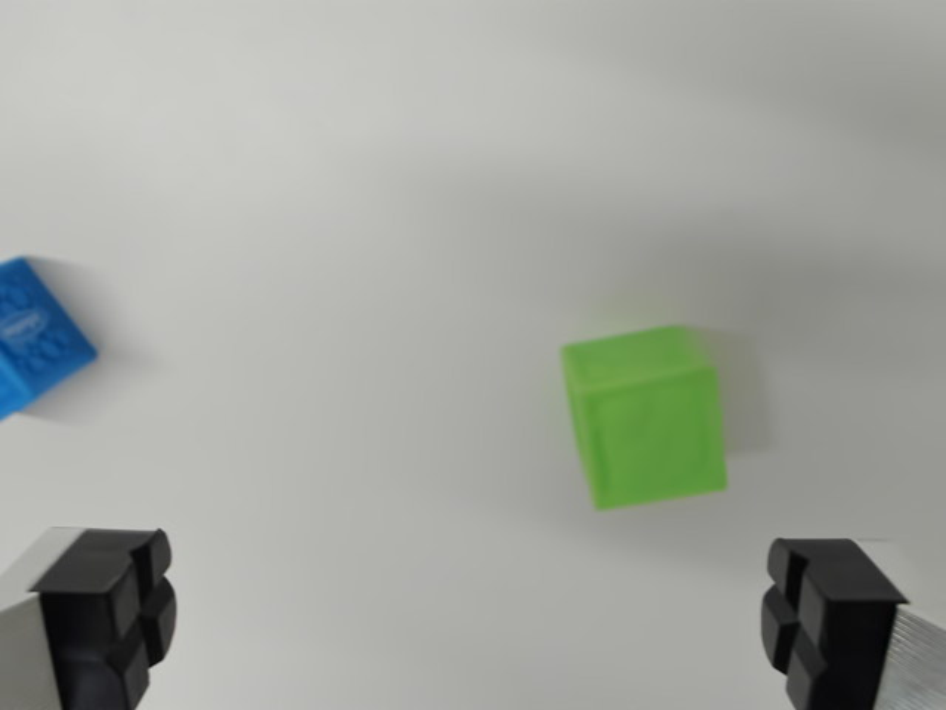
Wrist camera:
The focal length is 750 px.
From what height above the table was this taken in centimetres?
32.2 centimeters
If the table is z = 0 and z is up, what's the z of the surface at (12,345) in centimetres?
4.0 centimeters
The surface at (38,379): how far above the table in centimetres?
4.1 centimeters
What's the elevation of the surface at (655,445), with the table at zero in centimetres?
5.4 centimeters
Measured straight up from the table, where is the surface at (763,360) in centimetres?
0.0 centimeters
